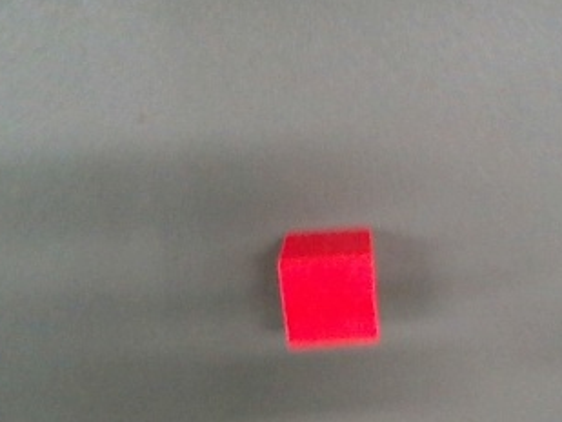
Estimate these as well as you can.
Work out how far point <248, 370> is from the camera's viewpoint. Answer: Approx. 29.5 centimeters
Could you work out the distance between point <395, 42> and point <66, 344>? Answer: Approx. 17.8 centimeters
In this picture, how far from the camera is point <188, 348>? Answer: Approx. 29.5 centimeters
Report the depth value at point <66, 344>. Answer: Approx. 30.0 centimeters
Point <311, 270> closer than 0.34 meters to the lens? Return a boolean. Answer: True
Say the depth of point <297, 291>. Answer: Approx. 24.8 centimeters
